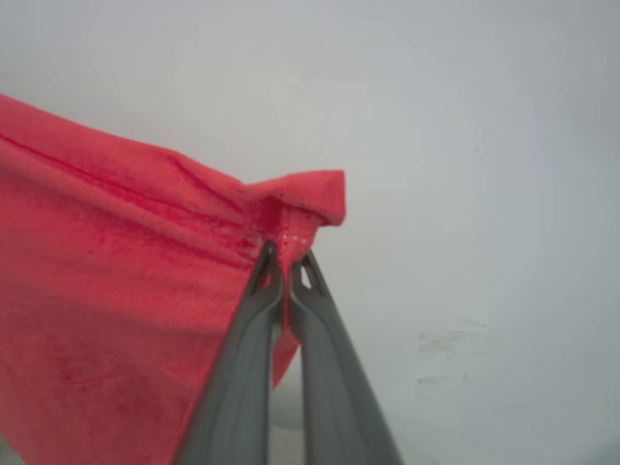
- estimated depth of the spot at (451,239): 16.9 in
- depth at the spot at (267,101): 13.5 in
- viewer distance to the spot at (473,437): 25.4 in
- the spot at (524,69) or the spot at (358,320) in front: The spot at (524,69)
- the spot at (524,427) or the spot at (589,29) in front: The spot at (589,29)
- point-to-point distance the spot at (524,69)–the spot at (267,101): 10.8 in
